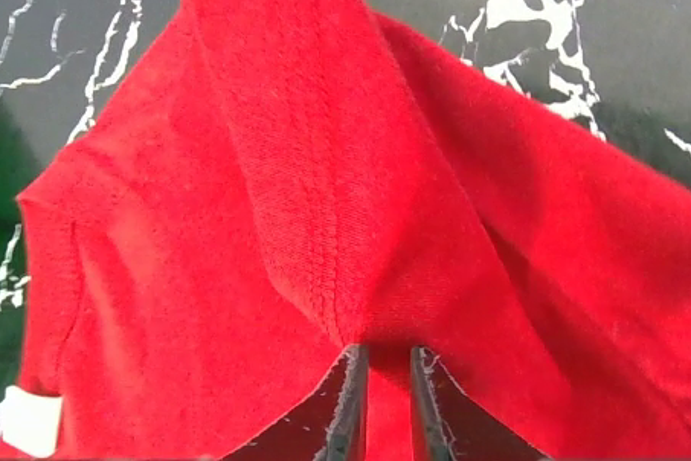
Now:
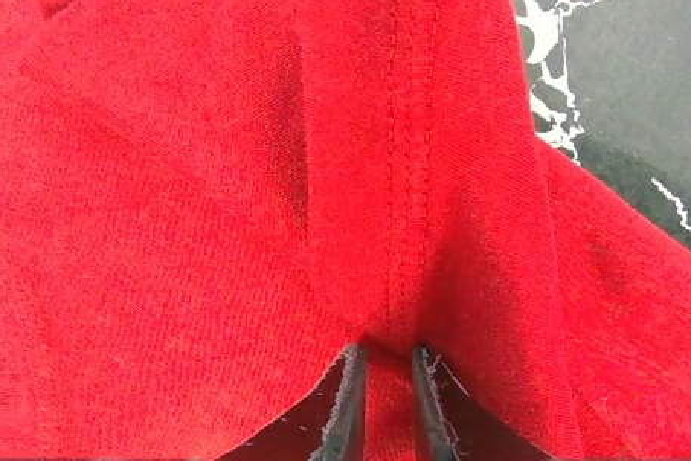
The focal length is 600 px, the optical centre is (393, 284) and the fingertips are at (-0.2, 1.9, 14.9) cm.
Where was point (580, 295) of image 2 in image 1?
[595, 249]
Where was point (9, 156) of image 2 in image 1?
[173, 167]
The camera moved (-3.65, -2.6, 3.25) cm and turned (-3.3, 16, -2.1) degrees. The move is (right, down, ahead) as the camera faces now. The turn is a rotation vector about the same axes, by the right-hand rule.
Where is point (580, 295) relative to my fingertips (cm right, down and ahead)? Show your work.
Match in image 1: (595, 249)
Lens distortion: small
With the camera's turn undone = (595, 249) rotated by (3.3, -16, 2.1) degrees = (422, 221)
Parallax in x = 422 - 580 = -158 px
Pixels from centre = 422 - 393 = 29 px
Depth = (focal length * move right - pixels from centre * move ahead) / parallax = (600 * (-3.65) - 29 * 3.25) / (-158) = (-2190 - 94.25) / (-158) = -2284.25 / (-158) = 14.5 cm
Right of the camera = (x - centre x) * depth / focal length = (580 - 393) * 14.5 / 600 = 4.5 cm
Down from the camera = (y - centre y) * depth / focal length = (295 - 284) * 14.5 / 600 = 0.3 cm
Offset = (right, down, depth) - fingertips = (4.5, 0.3, 14.5) - (-0.2, 1.9, 14.9) = (4.7, -1.6, -0.4) cm
Between the fingers? maybe
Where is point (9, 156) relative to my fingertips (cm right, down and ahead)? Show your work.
Match in image 1: (173, 167)
Lens distortion: small
With the camera's turn undone = (173, 167) rotated by (3.3, -16, 2.1) degrees = (-44, 95)
Parallax in y = 95 - 156 = -61 px
Pixels from centre = 95 - 284 = -189 px
Depth = (focal length * move down - pixels from centre * move ahead) / parallax = (600 * (-2.6) - (-189) * 3.25) / (-61) = (-1560 - (-614.25)) / (-61) = -945.75 / (-61) = 15.5 cm
Right of the camera ≈ -10.1 cm
Down from the camera ≈ -3.4 cm
Offset = (right, down, depth) - fingertips = (-10.1, -3.4, 15.5) - (-0.2, 1.9, 14.9) = (-9.9, -5.3, 0.6) cm
Between the fingers? no
